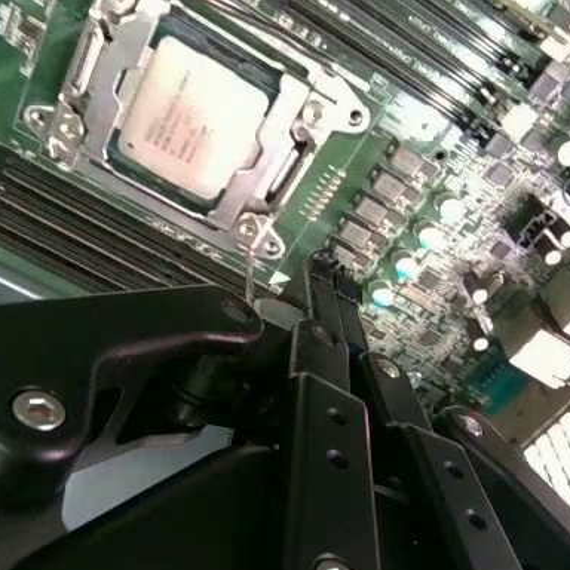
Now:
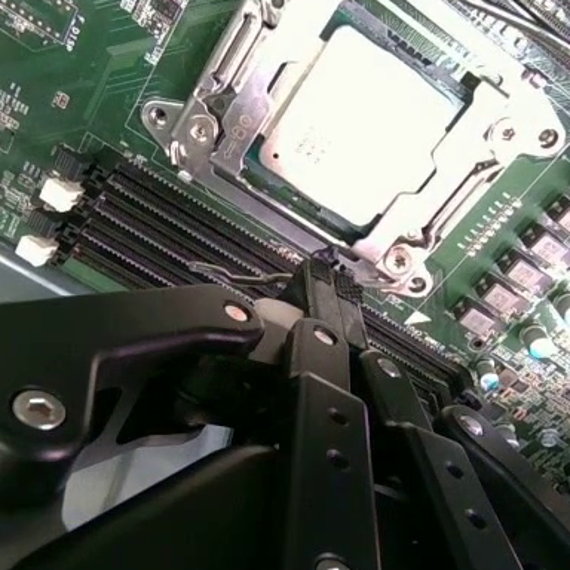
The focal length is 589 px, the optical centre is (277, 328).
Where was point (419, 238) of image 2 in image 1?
[262, 207]
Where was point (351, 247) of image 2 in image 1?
[206, 218]
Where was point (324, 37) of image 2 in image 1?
[152, 46]
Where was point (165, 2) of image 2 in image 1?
[29, 25]
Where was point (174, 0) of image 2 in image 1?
[35, 24]
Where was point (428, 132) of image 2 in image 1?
[249, 118]
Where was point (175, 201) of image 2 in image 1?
[60, 187]
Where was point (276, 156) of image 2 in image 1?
[131, 145]
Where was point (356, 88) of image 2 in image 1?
[185, 86]
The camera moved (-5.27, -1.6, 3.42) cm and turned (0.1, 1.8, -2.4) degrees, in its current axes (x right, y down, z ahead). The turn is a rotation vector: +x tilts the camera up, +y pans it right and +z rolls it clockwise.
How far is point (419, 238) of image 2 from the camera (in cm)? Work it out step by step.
Same point in image 1: (262, 207)
Lens distortion: small
With the camera's turn undone = (262, 207) rotated by (-0.1, -1.8, 2.4) degrees = (249, 207)
Disparity in x = 249 − 419 = -170 px
Pixels from centre = 249 − 277 = -28 px
Depth = (focal length × move right − pixels from centre × move ahead) / disparity = (589 × (-5.27) − (-28) × 3.42) / (-170) = (-3104.03 − (-95.76)) / (-170) = -3008.27 / (-170) = 17.7 cm
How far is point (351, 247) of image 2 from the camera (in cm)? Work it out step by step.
Same point in image 1: (206, 218)
Lens distortion: small
With the camera's turn undone = (206, 218) rotated by (-0.1, -1.8, 2.4) degrees = (192, 215)
Disparity in x = 192 − 351 = -159 px
Pixels from centre = 192 − 277 = -85 px
Depth = (focal length × move right − pixels from centre × move ahead) / disparity = (589 × (-5.27) − (-85) × 3.42) / (-159) = (-3104.03 − (-290.7)) / (-159) = -2813.33 / (-159) = 17.7 cm
